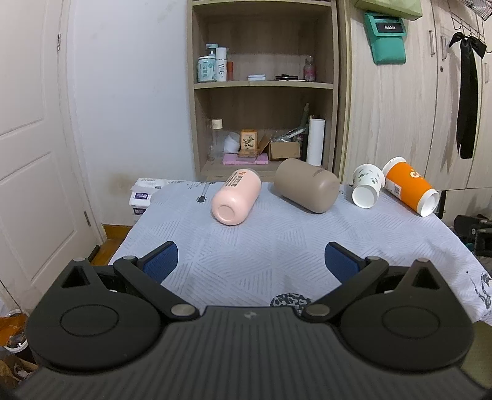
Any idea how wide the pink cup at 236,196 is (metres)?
That'd be about 0.059 m.
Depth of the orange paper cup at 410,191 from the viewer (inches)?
Looks like 14.9 in.
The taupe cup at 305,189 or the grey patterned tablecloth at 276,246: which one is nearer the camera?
The grey patterned tablecloth is in front.
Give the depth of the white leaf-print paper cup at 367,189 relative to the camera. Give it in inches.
15.2 in.
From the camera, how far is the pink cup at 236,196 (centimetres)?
34.2 cm or so.
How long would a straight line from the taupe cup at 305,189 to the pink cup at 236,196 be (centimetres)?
It comes to 11.7 cm.
